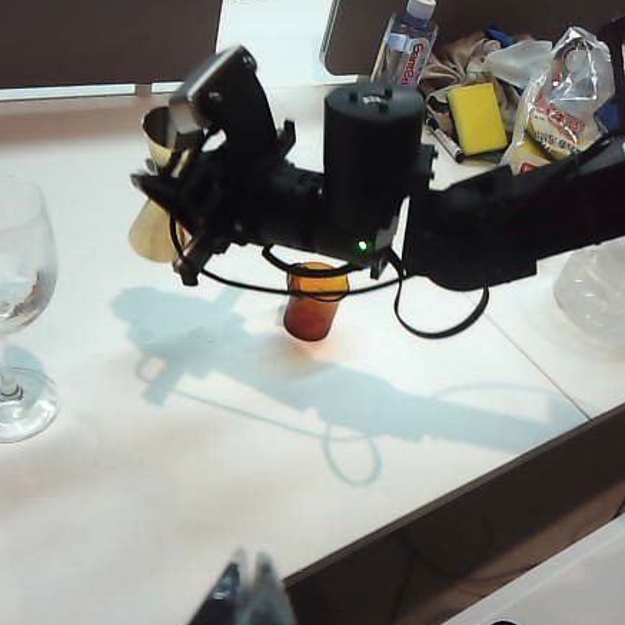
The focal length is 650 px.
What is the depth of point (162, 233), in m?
0.540
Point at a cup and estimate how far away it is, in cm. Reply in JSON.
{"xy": [309, 312], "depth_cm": 63.9}
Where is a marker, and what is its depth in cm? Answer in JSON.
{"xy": [452, 148], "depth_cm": 103.0}
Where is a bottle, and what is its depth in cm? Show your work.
Position in the image: (411, 32)
Edges: (384, 32), (430, 48)
Span in pixels = √((430 - 384)² + (48 - 32)²) = 49 px
Physical span ≈ 6.1 cm
Distance from the camera = focal length · physical span / span in pixels = 650 · 6.1 / 49 = 80.9 cm
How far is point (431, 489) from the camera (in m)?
0.571
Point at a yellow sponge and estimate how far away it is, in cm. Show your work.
Position in the image: (475, 110)
Edges: (469, 87), (485, 150)
Span in pixels = √((485 - 469)² + (150 - 87)²) = 65 px
Physical span ≈ 10.2 cm
Distance from the camera = focal length · physical span / span in pixels = 650 · 10.2 / 65 = 102.0 cm
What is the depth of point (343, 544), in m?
0.514
